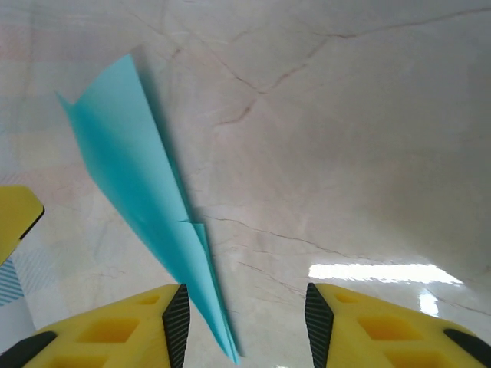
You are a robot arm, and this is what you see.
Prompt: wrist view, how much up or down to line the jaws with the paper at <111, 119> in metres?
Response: Roughly 0.024 m up.

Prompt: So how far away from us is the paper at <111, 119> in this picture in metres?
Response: The depth is 0.197 m.

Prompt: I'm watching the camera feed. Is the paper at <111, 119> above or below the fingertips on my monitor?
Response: In the image, the paper at <111, 119> is above the fingertips.

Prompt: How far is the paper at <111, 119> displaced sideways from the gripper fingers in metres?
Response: About 0.088 m left.

